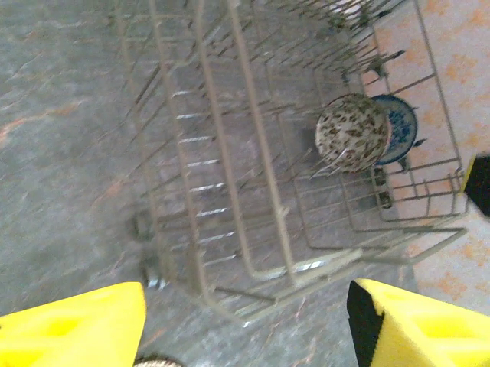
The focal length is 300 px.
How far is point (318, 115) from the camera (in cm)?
56.0
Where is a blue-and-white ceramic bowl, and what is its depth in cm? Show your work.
Location: (400, 112)
Edge pixels: (394, 96), (397, 160)
Size in pixels = √((397 − 394)² + (160 − 96)²) = 64 px
Real size ≈ 10.3 cm
Depth = focal length × real size / size in pixels = 300 × 10.3 / 64 = 48.3 cm
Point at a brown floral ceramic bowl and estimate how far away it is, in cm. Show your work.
Location: (353, 134)
Edge pixels: (352, 94), (352, 172)
Size in pixels = 172 − 94 = 78 px
Real size ≈ 12.3 cm
Depth = focal length × real size / size in pixels = 300 × 12.3 / 78 = 47.3 cm
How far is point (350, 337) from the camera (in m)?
0.49
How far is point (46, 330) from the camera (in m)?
0.07
